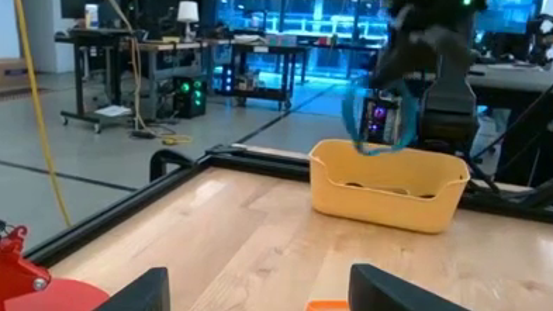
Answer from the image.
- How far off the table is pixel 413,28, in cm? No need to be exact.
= 24
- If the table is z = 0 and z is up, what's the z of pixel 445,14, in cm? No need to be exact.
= 26
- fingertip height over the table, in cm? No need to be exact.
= 19
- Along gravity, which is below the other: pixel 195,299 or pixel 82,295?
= pixel 195,299
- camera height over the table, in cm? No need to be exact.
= 25
